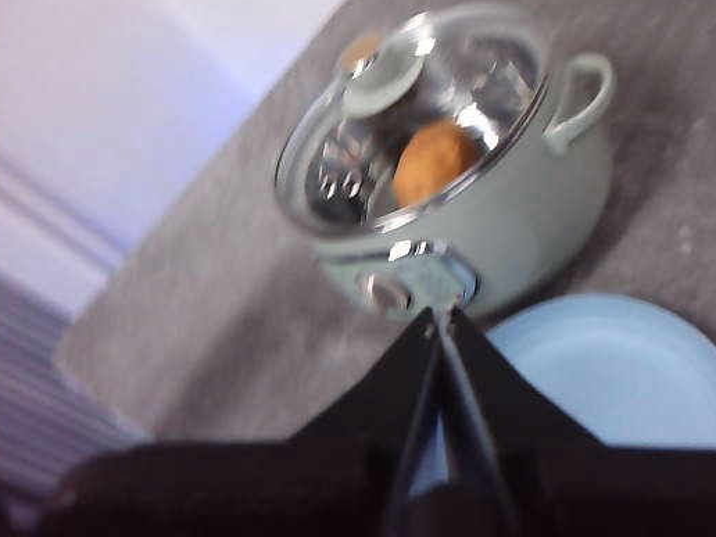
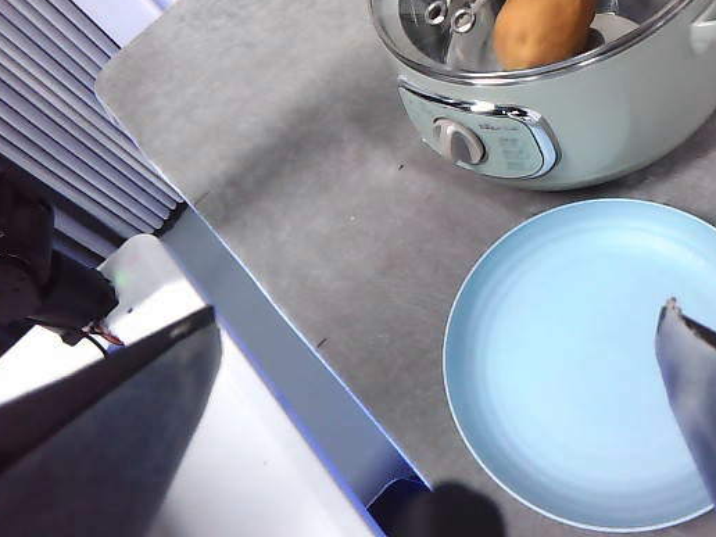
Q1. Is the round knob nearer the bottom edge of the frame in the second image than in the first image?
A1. no

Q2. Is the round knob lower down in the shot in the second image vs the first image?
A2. no

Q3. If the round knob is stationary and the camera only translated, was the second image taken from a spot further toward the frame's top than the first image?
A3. no

